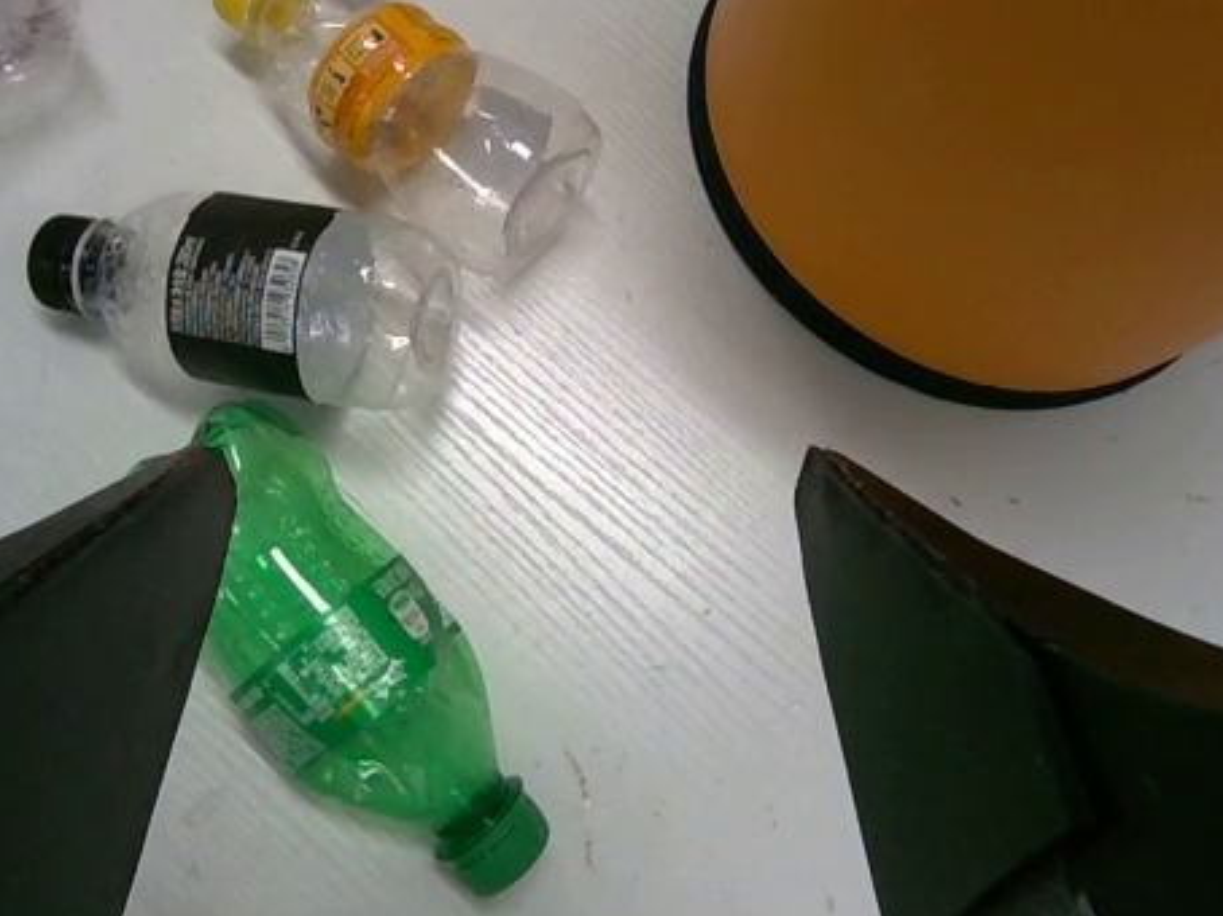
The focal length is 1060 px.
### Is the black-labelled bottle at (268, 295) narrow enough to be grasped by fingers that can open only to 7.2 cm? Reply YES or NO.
YES

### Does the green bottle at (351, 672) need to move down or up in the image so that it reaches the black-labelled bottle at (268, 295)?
up

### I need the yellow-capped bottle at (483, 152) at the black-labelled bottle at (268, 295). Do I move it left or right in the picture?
left

